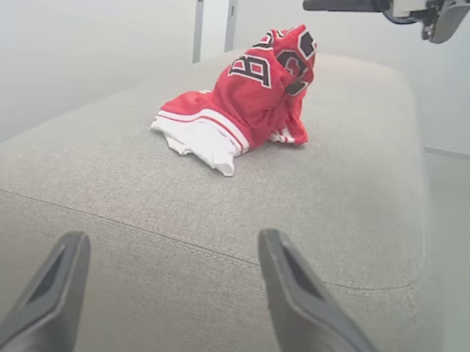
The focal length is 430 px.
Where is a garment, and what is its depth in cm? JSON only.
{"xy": [218, 122], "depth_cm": 45.0}
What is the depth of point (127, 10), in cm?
113.6
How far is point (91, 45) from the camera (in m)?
1.035
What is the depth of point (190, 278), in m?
0.350
